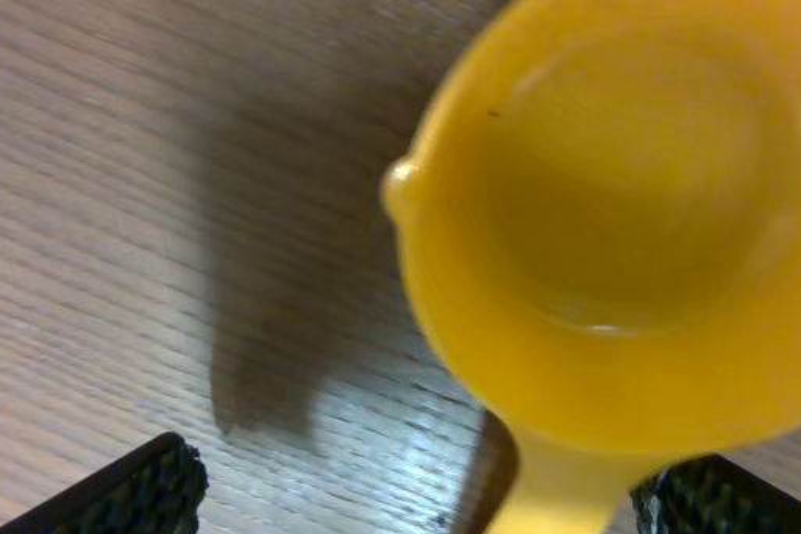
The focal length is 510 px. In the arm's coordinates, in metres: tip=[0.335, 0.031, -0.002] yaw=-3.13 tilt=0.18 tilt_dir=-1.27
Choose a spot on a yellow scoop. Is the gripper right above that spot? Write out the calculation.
Yellow scoop: at (650, 186)
Where the gripper would land: (413, 433)
Error right in the picture ≈ 0.041 m
Error up in the picture ≈ 0.051 m
Picture right, in the arm's axes = (cos(yaw), sin(yaw)) = (cos(-3.13), sin(-3.13)) = (-1.000, -0.012)
Picture up, in the arm's axes = (-sin(yaw), cos(yaw)) = (0.012, -1.000)
Move = error right · picture right + error up · picture up = 0.041 · (-1.000, -0.012) + 0.051 · (0.012, -1.000) = (-0.040, -0.051) m
Target = tip + move = (0.335, 0.031) + (-0.040, -0.051) = (0.295, -0.020) m
Length of the move = √((-0.040)² + (-0.051)²) = 0.065 m
Lined up (within 0.02 m)? 0.065 ≥ 0.02, so no
